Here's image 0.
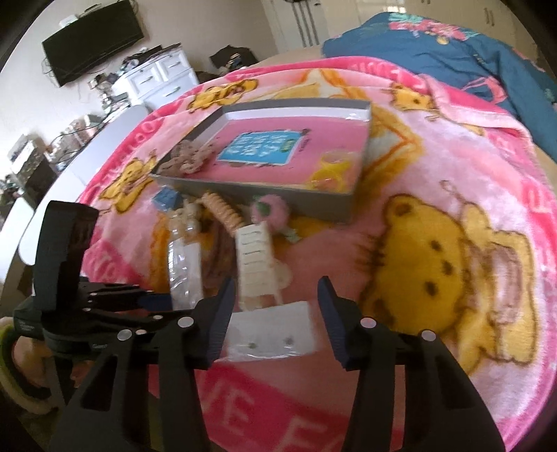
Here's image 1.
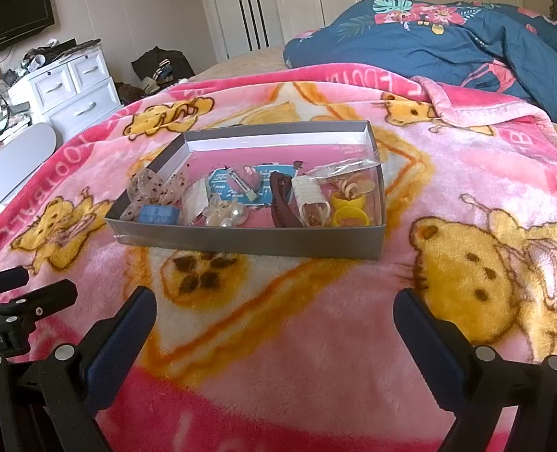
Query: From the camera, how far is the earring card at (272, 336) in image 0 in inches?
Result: 5.4 in.
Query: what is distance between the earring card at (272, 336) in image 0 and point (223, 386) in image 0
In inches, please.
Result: 2.6 in.
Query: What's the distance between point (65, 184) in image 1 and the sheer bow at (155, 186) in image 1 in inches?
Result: 11.7 in.
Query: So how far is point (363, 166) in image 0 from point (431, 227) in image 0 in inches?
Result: 4.6 in.
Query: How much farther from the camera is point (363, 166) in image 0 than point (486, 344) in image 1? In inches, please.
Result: 3.3 in.
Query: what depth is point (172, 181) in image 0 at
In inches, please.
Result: 10.5 in.
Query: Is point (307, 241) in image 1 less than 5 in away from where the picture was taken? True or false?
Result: False.
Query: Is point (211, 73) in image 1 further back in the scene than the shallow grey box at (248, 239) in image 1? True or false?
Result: True.
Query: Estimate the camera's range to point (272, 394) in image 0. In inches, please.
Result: 4.8 in.
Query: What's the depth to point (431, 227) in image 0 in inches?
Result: 6.6 in.
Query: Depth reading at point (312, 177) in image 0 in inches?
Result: 8.8 in.
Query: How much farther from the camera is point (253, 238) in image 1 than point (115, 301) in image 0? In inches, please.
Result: 4.4 in.
